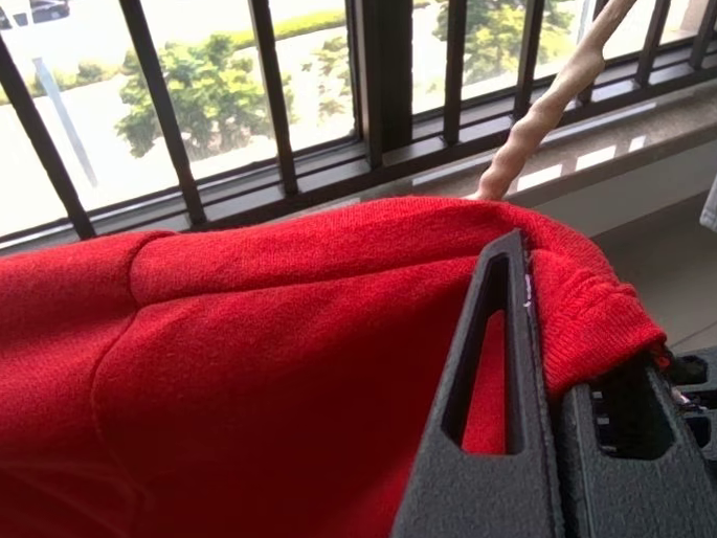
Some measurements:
[request] Tell me which of point (87, 27) and point (312, 137) is more distant from the lens.
[reply] Point (312, 137)
[request] How far off is point (87, 27) from point (671, 117)? A rough figure will do.
[reply] 973 millimetres
[request] Quick one: point (671, 117) nearer the lens than point (44, 130)? Yes or no?
[reply] No
[request] Where along the depth axis is point (236, 18), counting from the camera? A rough figure will do.
[reply] 855 millimetres
